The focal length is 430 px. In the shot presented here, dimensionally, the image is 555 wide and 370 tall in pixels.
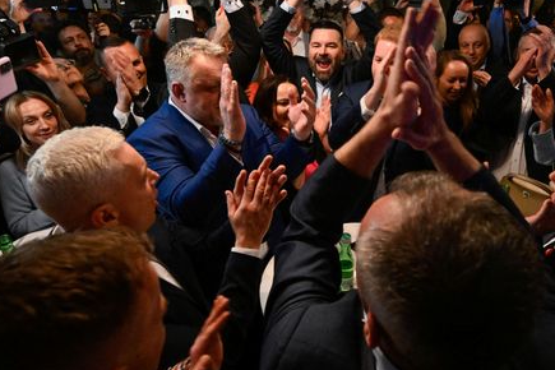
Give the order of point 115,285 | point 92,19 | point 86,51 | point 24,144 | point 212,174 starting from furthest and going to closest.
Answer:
point 92,19, point 86,51, point 24,144, point 212,174, point 115,285

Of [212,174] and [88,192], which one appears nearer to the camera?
[88,192]

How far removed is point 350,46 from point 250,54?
1.33m

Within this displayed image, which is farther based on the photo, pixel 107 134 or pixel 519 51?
pixel 519 51

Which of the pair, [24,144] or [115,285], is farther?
[24,144]

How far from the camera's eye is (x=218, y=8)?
3.82 m

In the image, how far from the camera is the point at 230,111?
5.55 feet

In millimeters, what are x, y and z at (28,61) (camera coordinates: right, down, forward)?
(-966, -493, 1821)

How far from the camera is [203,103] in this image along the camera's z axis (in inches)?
78.5

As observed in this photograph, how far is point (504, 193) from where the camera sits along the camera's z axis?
3.40 feet

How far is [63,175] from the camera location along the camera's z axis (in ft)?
4.01

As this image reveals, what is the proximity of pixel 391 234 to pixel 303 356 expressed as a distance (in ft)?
0.98

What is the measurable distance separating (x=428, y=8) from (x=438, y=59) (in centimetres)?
178

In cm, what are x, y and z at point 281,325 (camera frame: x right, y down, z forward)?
(1, 28, 88)

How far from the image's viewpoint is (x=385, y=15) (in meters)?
3.88

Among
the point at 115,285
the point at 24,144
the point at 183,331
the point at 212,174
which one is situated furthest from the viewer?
the point at 24,144

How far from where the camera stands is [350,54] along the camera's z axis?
12.5ft

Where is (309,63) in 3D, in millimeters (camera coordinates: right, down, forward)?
(257, -934, 3241)

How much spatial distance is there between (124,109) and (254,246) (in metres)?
1.84

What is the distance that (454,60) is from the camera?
2.43 meters

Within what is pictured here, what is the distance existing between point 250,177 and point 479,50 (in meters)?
2.76

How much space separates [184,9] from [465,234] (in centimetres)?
261

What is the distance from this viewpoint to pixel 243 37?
285 centimetres
